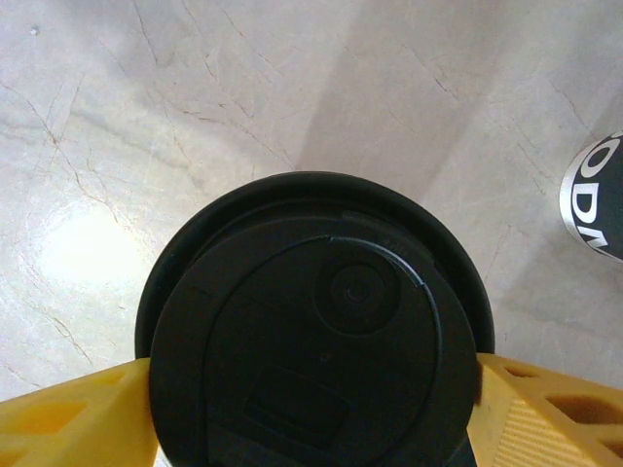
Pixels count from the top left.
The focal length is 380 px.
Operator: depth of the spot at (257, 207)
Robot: 9.2cm
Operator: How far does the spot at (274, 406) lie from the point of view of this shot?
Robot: 8.2cm
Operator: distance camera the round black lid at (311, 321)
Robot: 8.1cm
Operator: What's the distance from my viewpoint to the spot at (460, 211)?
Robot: 19.8cm
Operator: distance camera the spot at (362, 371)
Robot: 8.1cm
